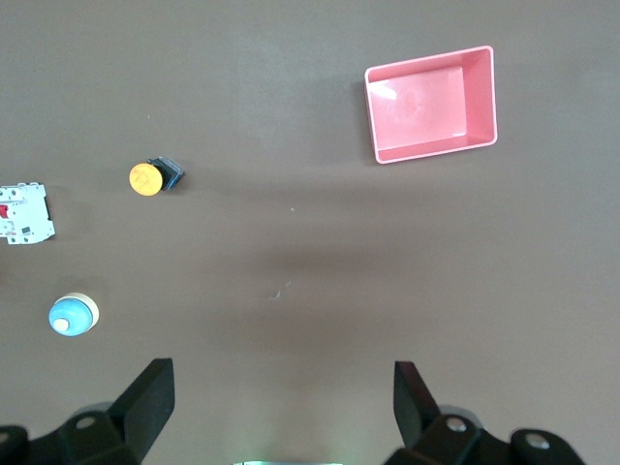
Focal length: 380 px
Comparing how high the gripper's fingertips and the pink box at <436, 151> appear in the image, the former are lower.
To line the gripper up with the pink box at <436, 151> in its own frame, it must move 13 centimeters up.
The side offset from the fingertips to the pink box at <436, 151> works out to 16 centimeters to the right.
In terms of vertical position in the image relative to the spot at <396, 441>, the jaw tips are further up.
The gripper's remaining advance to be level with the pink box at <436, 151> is 31 centimeters.
